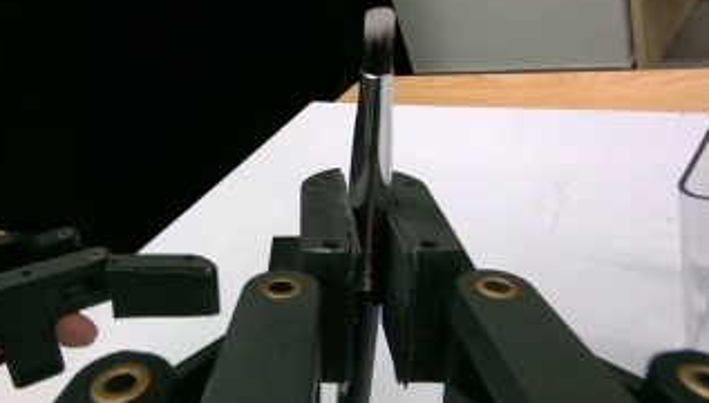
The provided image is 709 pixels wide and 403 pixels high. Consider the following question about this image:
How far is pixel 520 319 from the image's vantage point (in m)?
0.066

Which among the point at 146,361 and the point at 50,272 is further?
the point at 50,272

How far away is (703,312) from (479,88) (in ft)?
1.212

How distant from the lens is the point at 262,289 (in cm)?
6.9

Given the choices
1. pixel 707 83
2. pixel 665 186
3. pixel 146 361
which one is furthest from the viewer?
pixel 707 83

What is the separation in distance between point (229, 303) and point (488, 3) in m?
1.410

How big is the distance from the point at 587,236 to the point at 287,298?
0.929 feet

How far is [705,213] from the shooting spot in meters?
0.176

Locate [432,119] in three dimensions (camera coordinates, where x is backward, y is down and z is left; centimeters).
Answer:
(-48.4, -8.1, -7.6)

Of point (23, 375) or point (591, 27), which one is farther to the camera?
point (591, 27)

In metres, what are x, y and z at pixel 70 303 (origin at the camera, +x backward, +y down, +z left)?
(-0.163, 0.036, 0.099)

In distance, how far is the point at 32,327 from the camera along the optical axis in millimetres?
159

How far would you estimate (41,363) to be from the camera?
6.49 inches

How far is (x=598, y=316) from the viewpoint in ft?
0.867

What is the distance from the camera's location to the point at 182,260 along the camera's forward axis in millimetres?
177

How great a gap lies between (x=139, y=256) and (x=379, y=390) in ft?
0.526

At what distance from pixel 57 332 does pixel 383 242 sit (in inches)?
5.44

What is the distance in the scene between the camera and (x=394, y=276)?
0.088 meters

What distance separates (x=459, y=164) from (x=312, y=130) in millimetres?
214

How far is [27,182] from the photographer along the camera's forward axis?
3.237 feet

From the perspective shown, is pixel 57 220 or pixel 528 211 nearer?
pixel 528 211

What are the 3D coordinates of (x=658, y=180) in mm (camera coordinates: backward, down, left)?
(-321, -14, -191)

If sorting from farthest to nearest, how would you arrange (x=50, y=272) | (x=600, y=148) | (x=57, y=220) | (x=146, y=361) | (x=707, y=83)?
1. (x=57, y=220)
2. (x=707, y=83)
3. (x=600, y=148)
4. (x=50, y=272)
5. (x=146, y=361)
